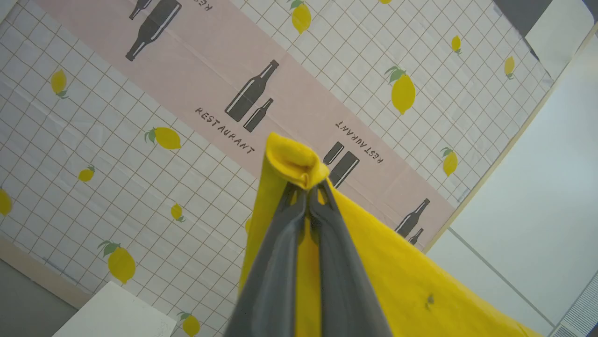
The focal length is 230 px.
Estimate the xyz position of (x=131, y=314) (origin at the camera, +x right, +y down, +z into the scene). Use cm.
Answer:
(-43.5, 40.2, 56.6)

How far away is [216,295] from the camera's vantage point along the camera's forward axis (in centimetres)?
64.3

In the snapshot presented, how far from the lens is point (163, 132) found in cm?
58.3

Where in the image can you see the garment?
(397, 276)

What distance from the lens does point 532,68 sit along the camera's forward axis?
0.670 m

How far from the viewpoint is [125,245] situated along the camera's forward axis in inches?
24.04

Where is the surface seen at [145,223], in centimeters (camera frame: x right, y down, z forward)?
(-41.5, 17.4, 60.8)

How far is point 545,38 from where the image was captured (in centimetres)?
65.1

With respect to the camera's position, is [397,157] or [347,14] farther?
[397,157]

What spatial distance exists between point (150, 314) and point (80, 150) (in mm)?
478

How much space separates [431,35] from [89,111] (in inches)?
36.50

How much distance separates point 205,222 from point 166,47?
1.509ft

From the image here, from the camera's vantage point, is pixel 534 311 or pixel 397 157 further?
pixel 534 311

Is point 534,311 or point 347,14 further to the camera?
point 534,311

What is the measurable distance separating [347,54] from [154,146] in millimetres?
558

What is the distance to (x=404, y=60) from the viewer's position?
0.613 metres

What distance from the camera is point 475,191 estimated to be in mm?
696

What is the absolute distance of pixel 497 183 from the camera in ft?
2.577
